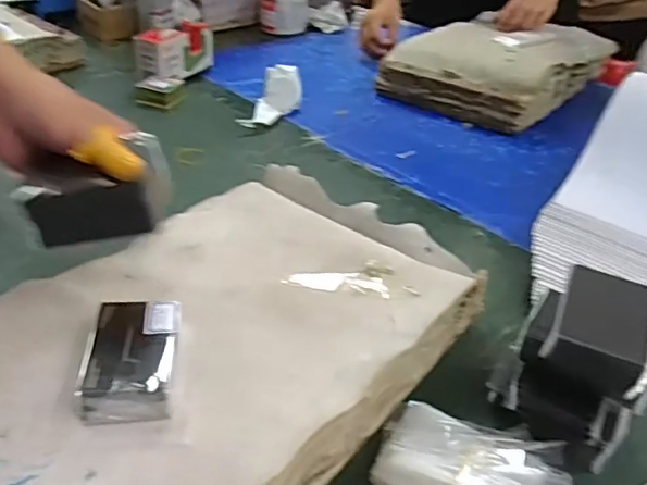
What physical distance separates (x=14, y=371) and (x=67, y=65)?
78.3cm

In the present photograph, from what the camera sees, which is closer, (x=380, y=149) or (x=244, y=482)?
(x=244, y=482)

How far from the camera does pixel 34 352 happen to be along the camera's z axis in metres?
0.405

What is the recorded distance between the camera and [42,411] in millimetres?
373

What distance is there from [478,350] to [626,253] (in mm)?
180

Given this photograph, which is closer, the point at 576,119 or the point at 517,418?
the point at 517,418

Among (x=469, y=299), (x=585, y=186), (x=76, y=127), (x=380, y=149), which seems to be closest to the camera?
(x=76, y=127)

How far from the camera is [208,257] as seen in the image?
20.36 inches

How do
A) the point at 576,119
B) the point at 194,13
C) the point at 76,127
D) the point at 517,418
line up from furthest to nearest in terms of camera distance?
the point at 194,13 > the point at 576,119 > the point at 517,418 > the point at 76,127

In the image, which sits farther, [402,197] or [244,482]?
[402,197]

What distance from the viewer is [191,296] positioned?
47.7cm

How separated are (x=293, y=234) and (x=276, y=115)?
0.417 meters

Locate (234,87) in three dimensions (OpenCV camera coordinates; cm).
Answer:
(-15.0, -26.1, 101.7)

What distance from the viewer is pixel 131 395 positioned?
1.202 feet

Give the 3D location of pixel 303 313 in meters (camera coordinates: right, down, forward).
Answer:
(-0.015, 0.055, 0.474)

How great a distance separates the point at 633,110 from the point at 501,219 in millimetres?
190

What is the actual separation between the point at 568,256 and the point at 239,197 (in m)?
0.329

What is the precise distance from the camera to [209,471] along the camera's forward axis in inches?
13.65

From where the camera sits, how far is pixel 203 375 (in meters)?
0.415

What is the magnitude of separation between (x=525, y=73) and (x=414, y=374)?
62.0cm

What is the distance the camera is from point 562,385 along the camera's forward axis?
44.1 centimetres

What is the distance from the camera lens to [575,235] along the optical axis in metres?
0.631

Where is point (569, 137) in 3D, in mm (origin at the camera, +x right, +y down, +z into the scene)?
(362, -155, 923)
